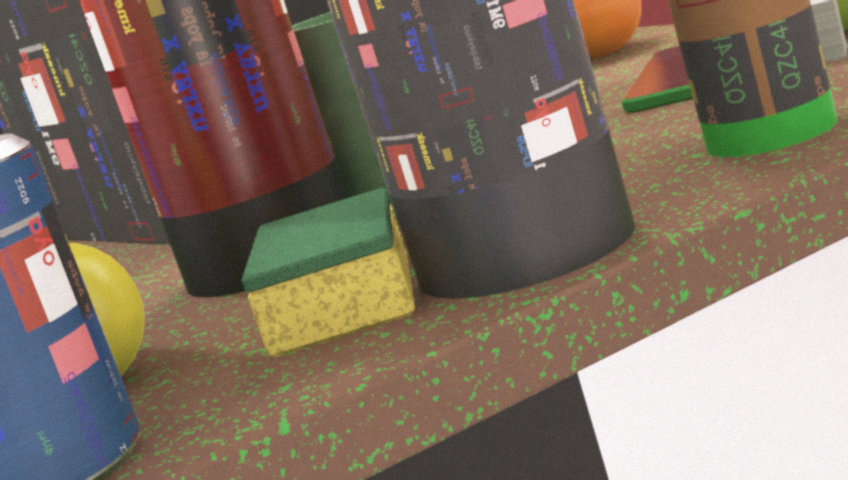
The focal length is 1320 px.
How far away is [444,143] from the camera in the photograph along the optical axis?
466 millimetres

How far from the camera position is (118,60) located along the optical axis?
583 millimetres

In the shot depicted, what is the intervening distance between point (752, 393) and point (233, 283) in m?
1.441

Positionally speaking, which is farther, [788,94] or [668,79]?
[668,79]

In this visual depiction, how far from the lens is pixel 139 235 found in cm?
78.7

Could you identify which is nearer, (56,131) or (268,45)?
(268,45)

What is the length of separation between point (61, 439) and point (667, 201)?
25.5 cm

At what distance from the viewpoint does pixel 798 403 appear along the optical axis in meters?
1.834

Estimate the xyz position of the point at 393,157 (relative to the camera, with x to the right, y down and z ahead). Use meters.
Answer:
(-0.011, -0.030, 0.484)

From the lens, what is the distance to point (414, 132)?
1.543ft

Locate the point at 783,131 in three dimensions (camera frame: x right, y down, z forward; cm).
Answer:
(15.0, -4.5, 55.1)

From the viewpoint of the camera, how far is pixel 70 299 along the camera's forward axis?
0.412 metres

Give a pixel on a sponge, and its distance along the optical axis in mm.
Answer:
(328, 273), 479 mm

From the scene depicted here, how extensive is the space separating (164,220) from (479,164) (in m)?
0.203

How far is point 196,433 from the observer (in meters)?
0.434

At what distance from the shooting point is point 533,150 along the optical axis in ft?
1.527

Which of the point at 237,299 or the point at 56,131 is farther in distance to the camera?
the point at 56,131

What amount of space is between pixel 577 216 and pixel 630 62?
428mm
